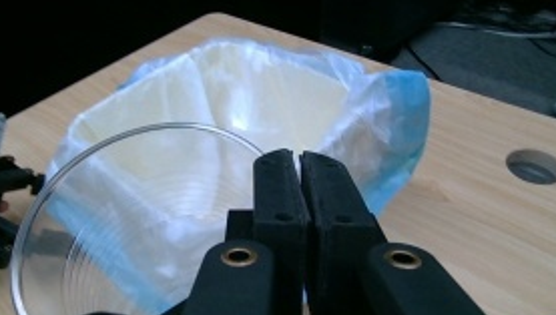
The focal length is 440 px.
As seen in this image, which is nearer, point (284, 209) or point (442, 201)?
point (284, 209)

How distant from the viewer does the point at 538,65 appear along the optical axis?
174.3 centimetres

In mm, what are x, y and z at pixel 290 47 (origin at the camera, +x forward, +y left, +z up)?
(632, -17, 160)

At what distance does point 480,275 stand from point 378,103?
0.581 ft

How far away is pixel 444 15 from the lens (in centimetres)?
202.3

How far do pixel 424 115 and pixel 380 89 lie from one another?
36mm

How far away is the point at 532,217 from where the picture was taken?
383mm

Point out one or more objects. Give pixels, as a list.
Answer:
- clear plastic lid (135, 227)

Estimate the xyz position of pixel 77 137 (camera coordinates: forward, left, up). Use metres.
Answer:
(0.283, 0.134, 0.013)

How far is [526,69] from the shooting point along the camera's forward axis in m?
1.727

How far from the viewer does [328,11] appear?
1781 millimetres

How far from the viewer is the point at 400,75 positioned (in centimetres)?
26.5

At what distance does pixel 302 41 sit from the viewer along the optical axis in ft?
2.130

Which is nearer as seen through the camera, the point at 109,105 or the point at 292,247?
the point at 292,247

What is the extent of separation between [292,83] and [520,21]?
6.793 feet

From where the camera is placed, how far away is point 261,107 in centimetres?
35.4

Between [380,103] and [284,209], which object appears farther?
[380,103]

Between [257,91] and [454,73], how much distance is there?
1582mm
